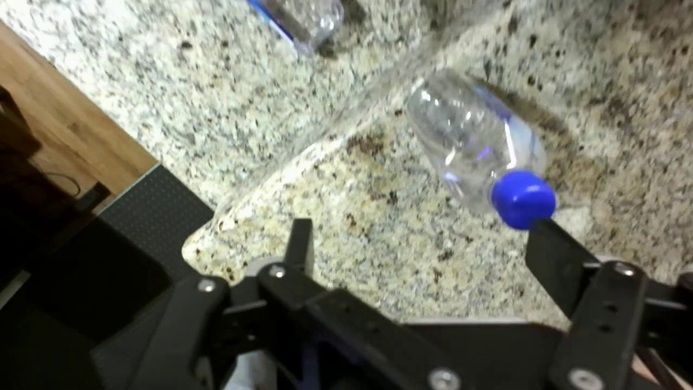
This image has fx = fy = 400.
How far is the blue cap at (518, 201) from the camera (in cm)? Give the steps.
Physical size ~ 2.9 cm
Endpoints: (499, 214), (546, 183)
Size in pixels = sqrt((546 - 499)**2 + (214 - 183)**2) = 56 px
Distance = focal length * physical size / size in pixels = 400 * 2.9 / 56 = 20.7 cm
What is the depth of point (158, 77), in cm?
45.1
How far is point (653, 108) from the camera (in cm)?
39.3
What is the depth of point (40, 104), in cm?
128.9
